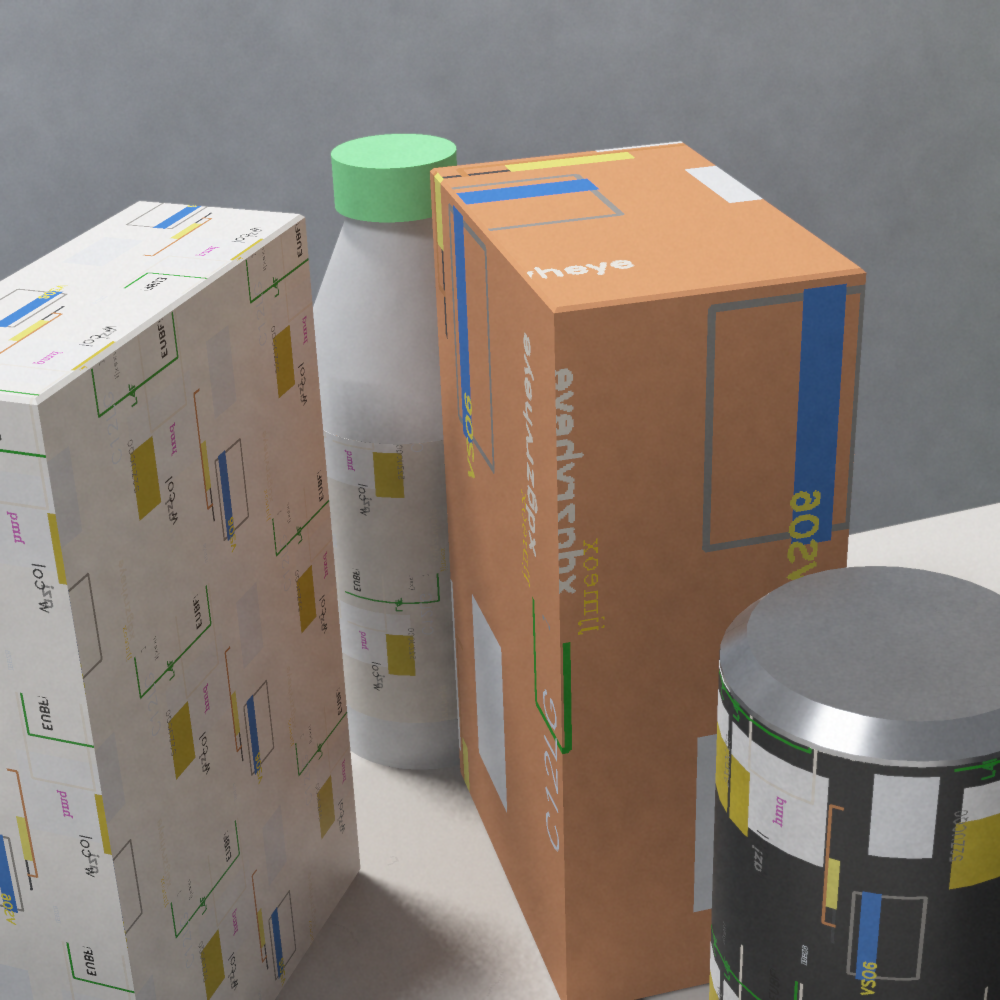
What depth would a depth sensor at the camera report for the surface at (342, 616)?
around 45.5 cm
Is the box at pixel (625, 517) more than 20 cm from where the picture was taken? (Y/N)
Y
Depth of the surface at (707, 911) from the viewer?
around 38.0 cm
Now find how far the surface at (506, 854) is from the box at pixel (625, 517).
around 12.4 cm
depth from camera for the surface at (505, 388)
around 35.1 cm
